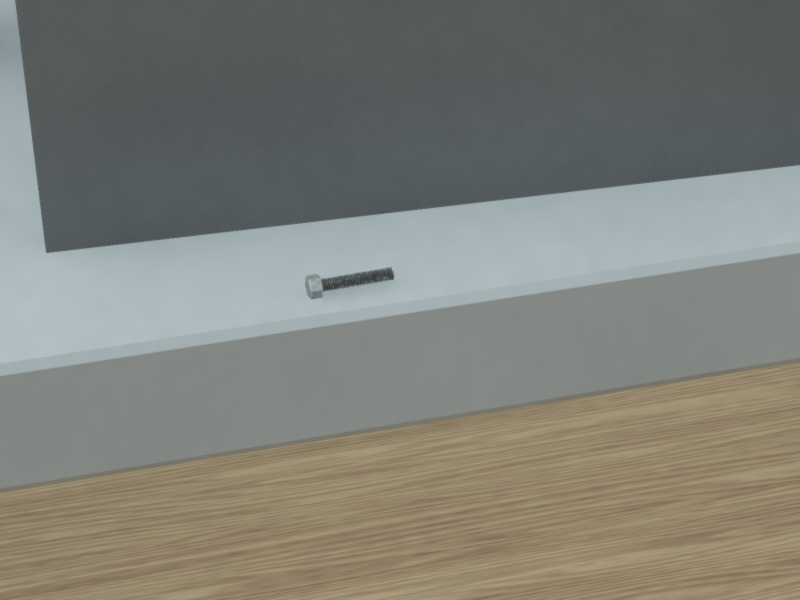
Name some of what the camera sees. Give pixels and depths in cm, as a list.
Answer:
- bolt [345, 281]: 55.9 cm

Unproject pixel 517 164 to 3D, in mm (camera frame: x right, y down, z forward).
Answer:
(28, -33, 610)

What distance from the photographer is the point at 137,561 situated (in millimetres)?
1893

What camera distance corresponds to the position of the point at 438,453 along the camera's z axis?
2039mm

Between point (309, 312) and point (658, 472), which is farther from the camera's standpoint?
point (658, 472)

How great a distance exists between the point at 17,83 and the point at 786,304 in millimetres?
266

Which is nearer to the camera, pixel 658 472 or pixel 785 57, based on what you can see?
pixel 785 57

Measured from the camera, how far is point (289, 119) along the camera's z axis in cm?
59.7

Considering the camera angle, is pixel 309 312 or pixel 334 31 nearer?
pixel 309 312

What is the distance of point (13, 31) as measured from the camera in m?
0.80

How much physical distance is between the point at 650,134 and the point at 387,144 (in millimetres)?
64

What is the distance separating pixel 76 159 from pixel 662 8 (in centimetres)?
14.3

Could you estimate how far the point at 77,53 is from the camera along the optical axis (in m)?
0.58

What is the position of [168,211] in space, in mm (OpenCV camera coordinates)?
(-55, -21, 599)

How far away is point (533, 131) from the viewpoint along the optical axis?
1.994 ft

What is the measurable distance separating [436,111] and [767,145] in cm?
8.3

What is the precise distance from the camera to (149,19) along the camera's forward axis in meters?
0.58

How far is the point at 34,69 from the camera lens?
582 millimetres
